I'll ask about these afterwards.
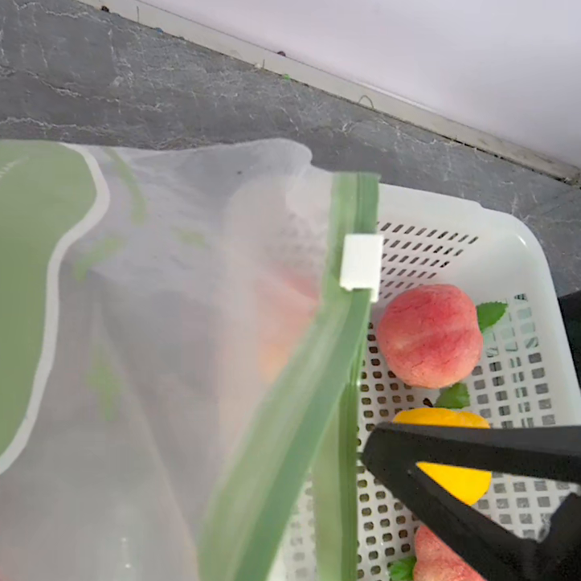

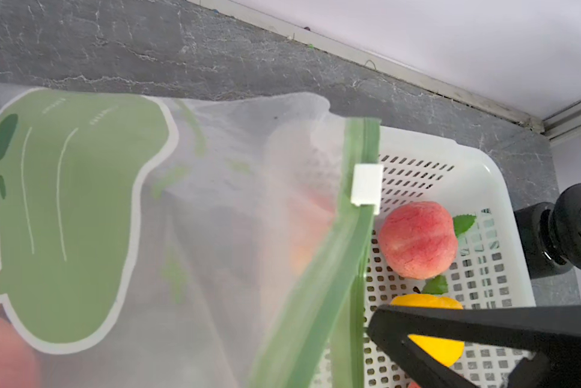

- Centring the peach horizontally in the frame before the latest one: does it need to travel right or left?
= left
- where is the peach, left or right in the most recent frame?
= right
